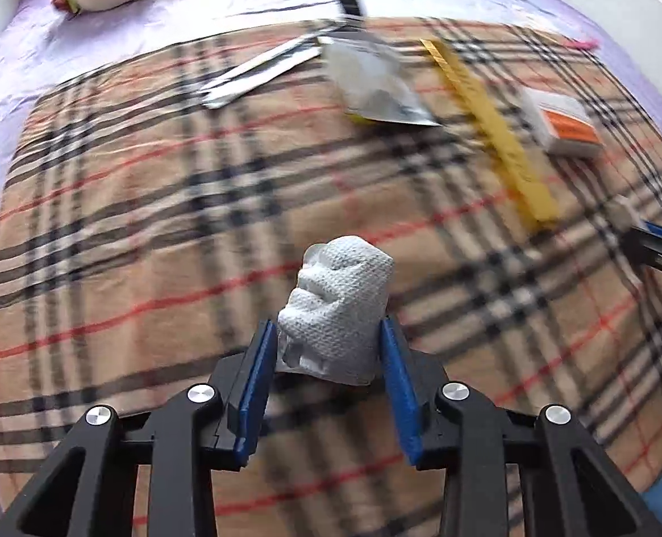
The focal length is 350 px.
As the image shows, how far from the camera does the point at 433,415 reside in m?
0.074

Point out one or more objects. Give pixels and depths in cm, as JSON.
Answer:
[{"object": "plaid blanket", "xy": [159, 235], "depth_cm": 14.6}, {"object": "crumpled white tissue", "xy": [340, 311], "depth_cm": 10.8}]

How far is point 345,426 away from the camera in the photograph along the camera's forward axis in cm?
12.1

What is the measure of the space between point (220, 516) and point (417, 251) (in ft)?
0.454

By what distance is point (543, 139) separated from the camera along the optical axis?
18.0 centimetres

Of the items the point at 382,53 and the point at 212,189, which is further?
the point at 382,53

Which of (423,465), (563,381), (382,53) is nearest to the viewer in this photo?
(423,465)

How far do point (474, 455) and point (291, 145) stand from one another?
15.9 cm

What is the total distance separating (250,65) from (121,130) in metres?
0.093

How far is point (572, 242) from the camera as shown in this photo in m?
0.158

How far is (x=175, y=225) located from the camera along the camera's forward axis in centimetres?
14.8

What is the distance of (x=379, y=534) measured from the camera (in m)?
0.104

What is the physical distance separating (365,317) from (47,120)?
26.0 cm

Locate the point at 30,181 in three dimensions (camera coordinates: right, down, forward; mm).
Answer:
(-191, -50, 155)

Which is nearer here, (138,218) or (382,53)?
(138,218)

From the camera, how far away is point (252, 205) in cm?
15.5

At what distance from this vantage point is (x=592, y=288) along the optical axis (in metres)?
0.148

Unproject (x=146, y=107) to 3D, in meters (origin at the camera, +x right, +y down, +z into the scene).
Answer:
(-0.116, -0.099, 0.180)
